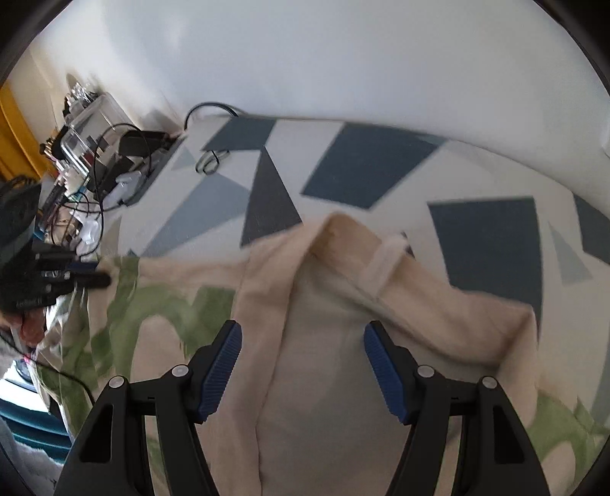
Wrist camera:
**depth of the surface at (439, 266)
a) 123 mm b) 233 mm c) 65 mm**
a)

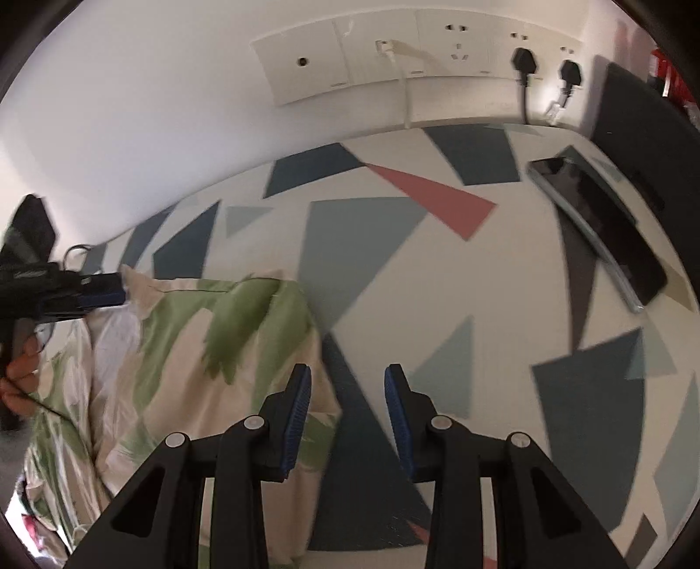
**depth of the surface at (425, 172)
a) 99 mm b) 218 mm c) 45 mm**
b)

